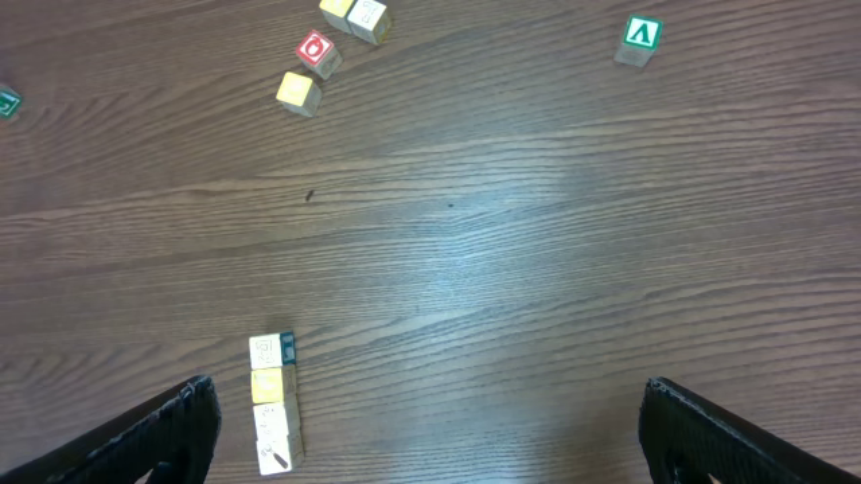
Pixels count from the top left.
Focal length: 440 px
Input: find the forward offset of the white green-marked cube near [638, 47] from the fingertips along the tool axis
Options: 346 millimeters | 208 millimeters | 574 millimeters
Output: 346 millimeters
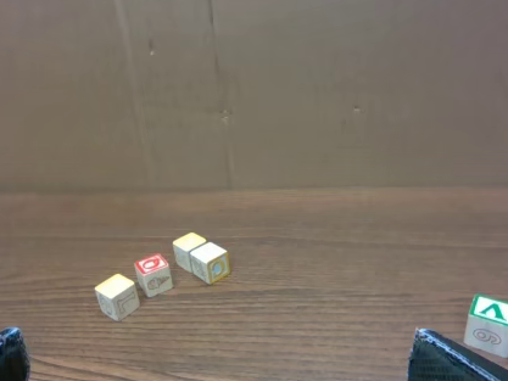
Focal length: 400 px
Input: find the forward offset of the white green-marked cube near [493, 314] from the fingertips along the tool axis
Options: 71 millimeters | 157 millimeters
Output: 157 millimeters
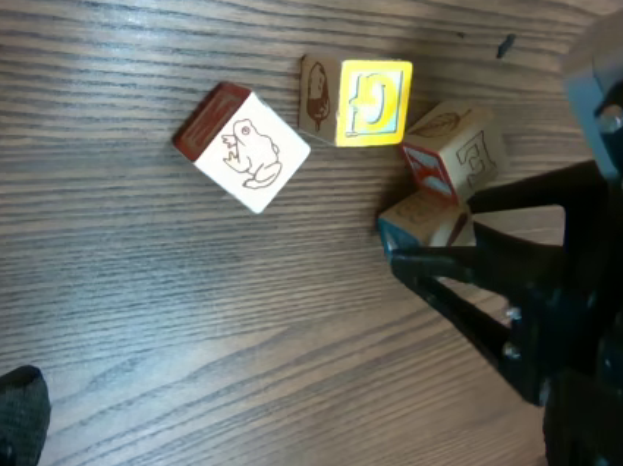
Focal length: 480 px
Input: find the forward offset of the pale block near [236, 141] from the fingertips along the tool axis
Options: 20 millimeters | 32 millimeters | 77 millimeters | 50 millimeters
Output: 77 millimeters
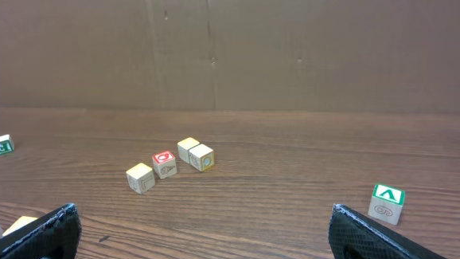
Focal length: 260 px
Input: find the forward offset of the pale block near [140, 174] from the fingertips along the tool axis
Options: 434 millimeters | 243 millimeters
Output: 243 millimeters
